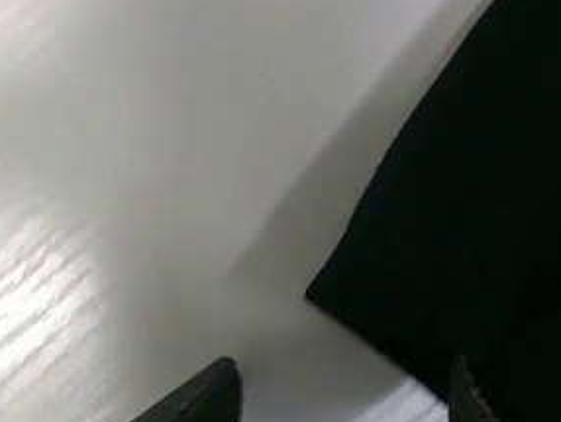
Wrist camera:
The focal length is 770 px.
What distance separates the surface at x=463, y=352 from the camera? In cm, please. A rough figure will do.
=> 15cm
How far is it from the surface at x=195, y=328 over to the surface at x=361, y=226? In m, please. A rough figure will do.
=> 0.04m
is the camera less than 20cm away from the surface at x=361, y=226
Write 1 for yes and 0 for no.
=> 1
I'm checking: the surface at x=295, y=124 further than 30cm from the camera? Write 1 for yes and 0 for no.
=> 0
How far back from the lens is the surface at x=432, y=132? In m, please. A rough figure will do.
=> 0.15m
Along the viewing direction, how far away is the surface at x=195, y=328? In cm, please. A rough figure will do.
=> 15cm
